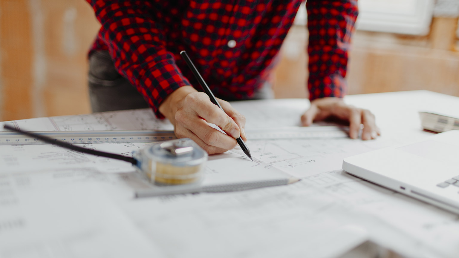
Operator: Relative to the camera, is the dark trousers nearer than the black mechanical pencil at pixel (211, 96)?
Robot: no
Operator: What distance separates the surface at (190, 16) from the camera?
Robot: 0.661 meters
Operator: Depth estimate for the surface at (105, 71), please.
Robot: 0.769 meters
Operator: From where this photo was taken, how far away is the surface at (161, 192)?
Robot: 0.414 meters
